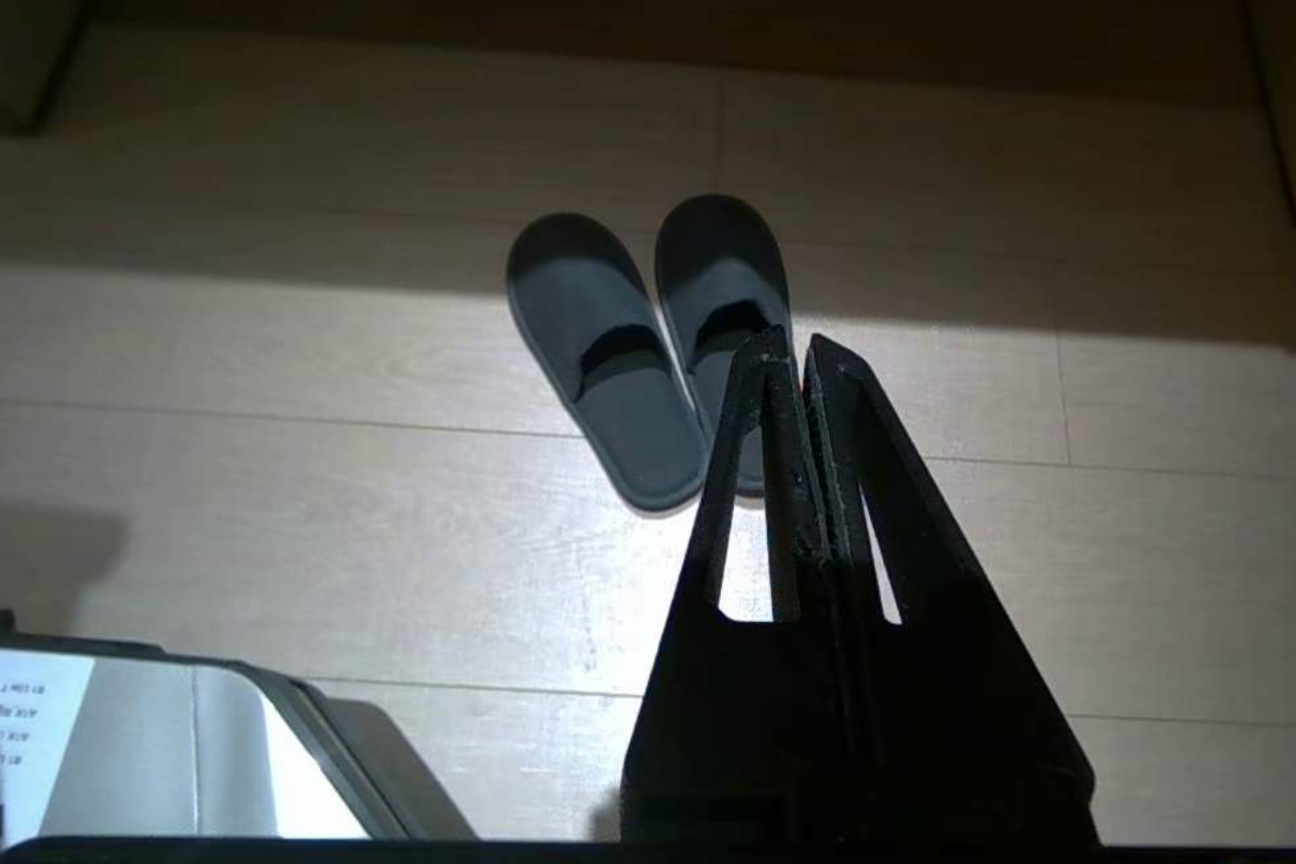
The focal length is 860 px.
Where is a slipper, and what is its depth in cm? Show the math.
Pixel: (573, 277)
Edge pixels: (538, 220), (679, 502)
Apparent size = sqrt((679 - 538)^2 + (502 - 220)^2) = 315 px
Actual size ≈ 27.0 cm
Distance from the camera = focal length * actual size / apparent size = 860 * 27.0 / 315 = 73.7 cm
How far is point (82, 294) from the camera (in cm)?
71.5
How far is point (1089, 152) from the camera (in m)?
0.84
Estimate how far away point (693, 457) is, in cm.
67.5
